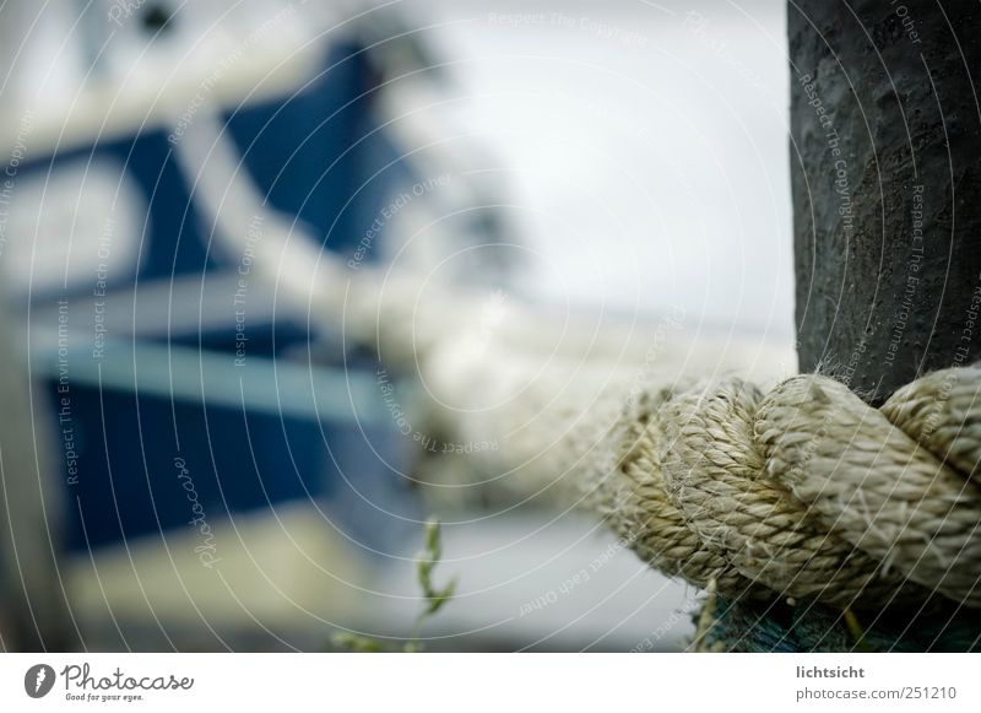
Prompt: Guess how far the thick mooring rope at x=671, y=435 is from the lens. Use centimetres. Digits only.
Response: 64.9

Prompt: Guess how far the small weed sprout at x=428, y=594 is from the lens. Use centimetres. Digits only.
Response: 68.3

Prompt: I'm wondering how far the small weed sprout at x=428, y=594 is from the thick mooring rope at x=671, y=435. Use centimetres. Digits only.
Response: 15.1

